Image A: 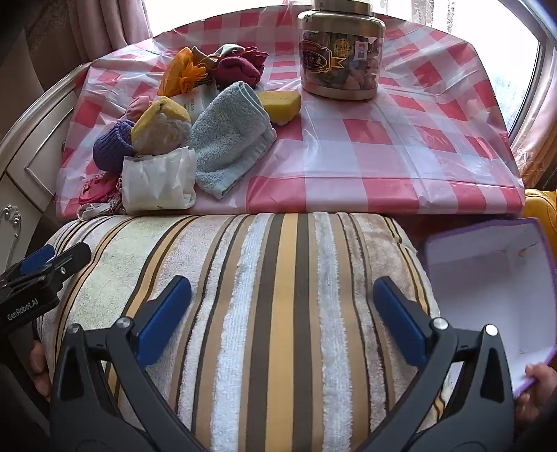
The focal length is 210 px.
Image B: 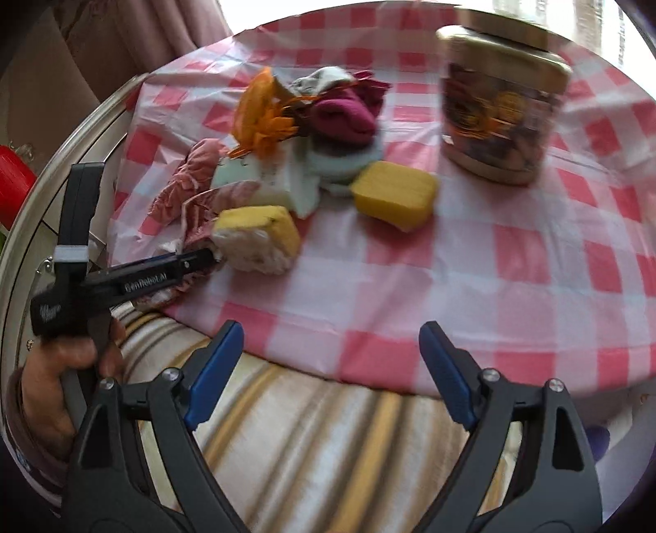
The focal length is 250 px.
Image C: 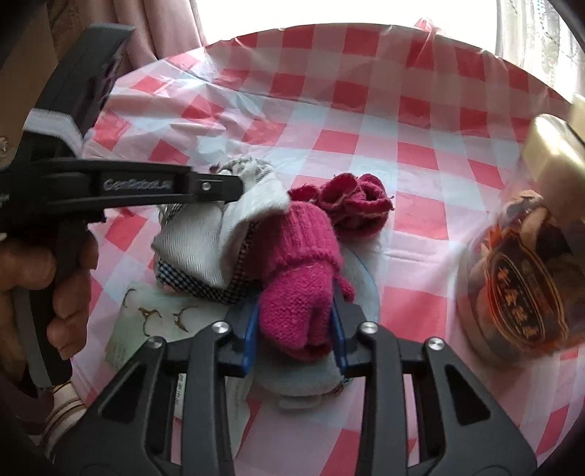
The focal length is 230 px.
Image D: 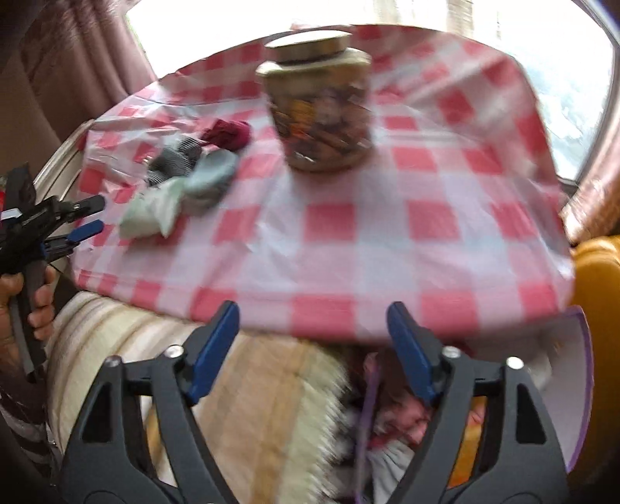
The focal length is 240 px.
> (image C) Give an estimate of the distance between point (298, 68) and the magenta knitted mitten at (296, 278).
Roughly 34.7 cm
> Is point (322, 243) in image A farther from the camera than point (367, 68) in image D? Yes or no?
No
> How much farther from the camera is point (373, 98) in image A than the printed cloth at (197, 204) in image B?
6.6 cm
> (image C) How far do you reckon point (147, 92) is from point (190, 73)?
Roughly 10.9 cm
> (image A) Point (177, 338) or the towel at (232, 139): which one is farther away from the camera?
The towel at (232, 139)
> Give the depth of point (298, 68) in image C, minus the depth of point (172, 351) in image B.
13.1 cm
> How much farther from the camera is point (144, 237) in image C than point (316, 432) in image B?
11.5 cm
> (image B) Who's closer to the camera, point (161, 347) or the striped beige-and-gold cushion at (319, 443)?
The striped beige-and-gold cushion at (319, 443)
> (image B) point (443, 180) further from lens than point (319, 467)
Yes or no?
Yes
